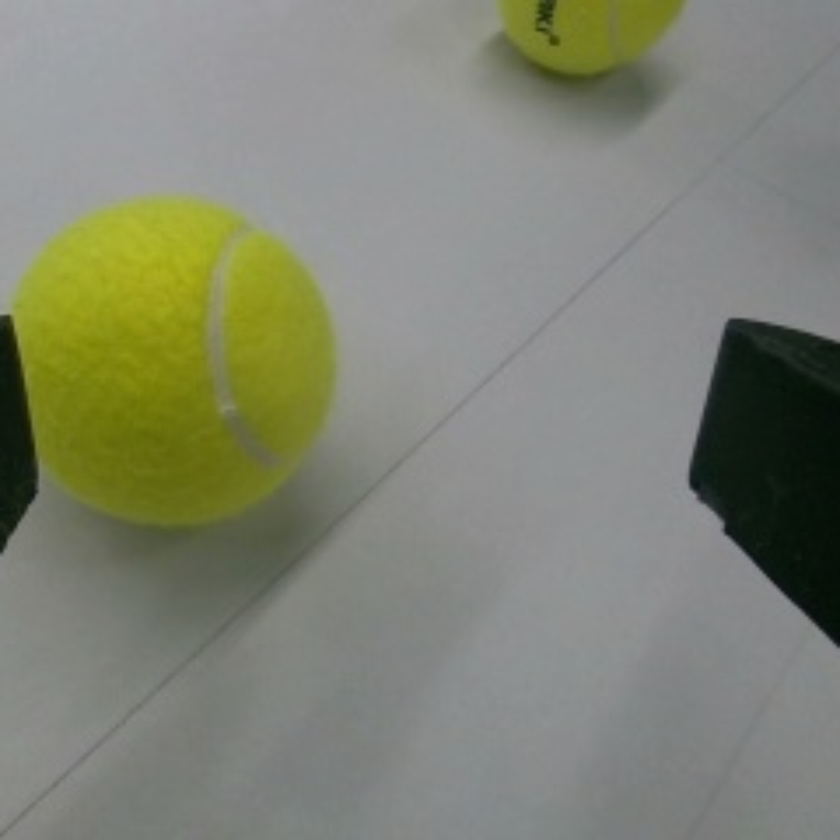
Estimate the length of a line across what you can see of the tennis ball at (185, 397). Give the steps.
Physical size: about 6.0 cm
Edge pixels: (151, 197), (207, 518)
Apparent size = sqrt((207 - 151)^2 + (518 - 197)^2) = 326 px
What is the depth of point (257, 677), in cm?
15.4
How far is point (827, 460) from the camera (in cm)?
7.6
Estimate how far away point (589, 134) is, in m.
0.264
